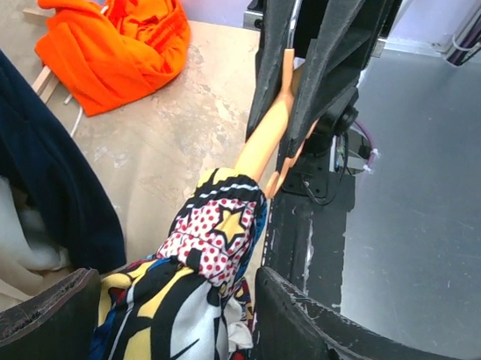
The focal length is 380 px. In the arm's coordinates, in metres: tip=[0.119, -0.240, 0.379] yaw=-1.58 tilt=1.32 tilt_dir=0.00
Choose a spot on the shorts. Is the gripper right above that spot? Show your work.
Shorts: at (178, 324)
Going straight down, the gripper lands at: (176, 277)
Gap right in the picture ≈ 0.002 m
Gap up in the picture ≈ -0.023 m
Picture right, in the arm's axes = (cos(yaw), sin(yaw)) = (cos(-1.58), sin(-1.58)) = (-0.009, -1.000)
Picture up, in the arm's axes = (-sin(yaw), cos(yaw)) = (1.000, -0.009)
Move = gap right · picture right + gap up · picture up = 0.002 · (-0.009, -1.000) + (-0.023) · (1.000, -0.009) = (-0.023, -0.002) m
New position = tip + move = (0.119, -0.240) + (-0.023, -0.002) = (0.096, -0.242) m
Distance to move = √((-0.023)² + (-0.002)²) = 0.023 m
Lined up (within 0.02 m)? 0.023 ≥ 0.02, so no
